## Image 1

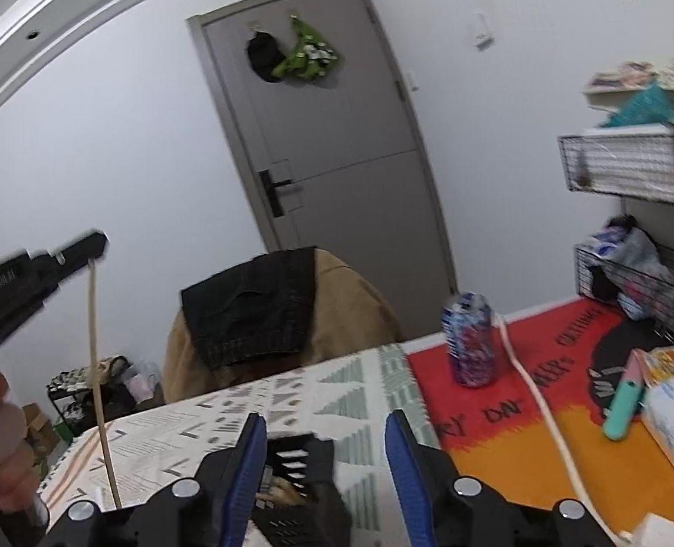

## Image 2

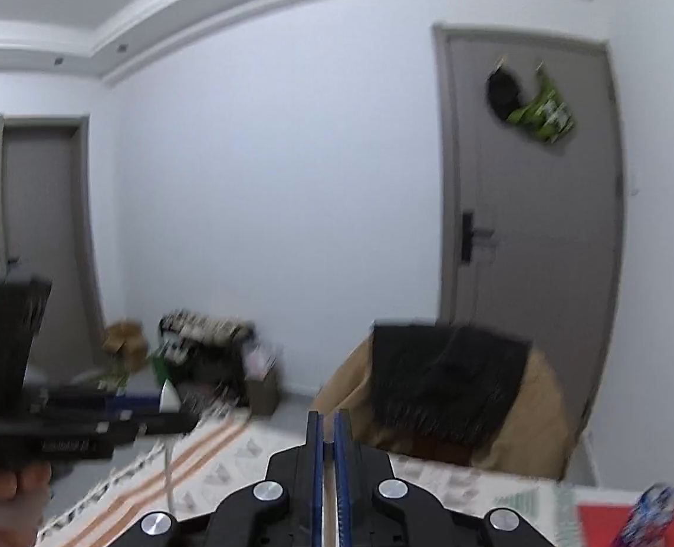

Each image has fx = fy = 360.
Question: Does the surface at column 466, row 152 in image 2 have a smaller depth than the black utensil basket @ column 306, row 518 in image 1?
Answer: no

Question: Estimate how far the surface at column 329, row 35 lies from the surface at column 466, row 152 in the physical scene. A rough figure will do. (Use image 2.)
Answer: approximately 94 centimeters

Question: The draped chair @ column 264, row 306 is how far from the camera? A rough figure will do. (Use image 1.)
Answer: approximately 69 centimeters

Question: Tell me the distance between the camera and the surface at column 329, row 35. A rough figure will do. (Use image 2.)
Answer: approximately 161 centimeters

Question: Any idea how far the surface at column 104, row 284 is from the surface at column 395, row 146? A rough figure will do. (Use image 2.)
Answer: approximately 229 centimeters

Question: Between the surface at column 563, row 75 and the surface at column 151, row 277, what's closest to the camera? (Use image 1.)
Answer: the surface at column 563, row 75

